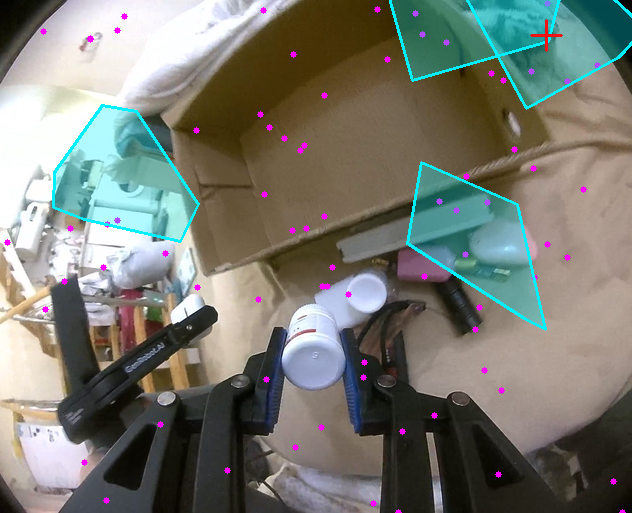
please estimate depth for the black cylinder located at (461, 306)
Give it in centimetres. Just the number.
15.0
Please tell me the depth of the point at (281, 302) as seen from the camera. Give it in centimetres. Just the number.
27.2
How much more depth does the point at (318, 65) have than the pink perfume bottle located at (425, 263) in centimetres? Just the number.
4.9
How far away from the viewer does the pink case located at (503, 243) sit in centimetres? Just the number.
13.4
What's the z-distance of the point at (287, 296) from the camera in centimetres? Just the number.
26.7
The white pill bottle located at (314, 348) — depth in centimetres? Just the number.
8.9
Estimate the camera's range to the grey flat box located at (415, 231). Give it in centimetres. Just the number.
16.3
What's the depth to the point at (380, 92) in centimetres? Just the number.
19.5
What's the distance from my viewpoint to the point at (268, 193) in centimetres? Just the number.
29.3
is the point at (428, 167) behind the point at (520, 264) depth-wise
Yes.
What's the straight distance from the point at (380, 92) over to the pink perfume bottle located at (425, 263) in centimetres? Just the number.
17.0
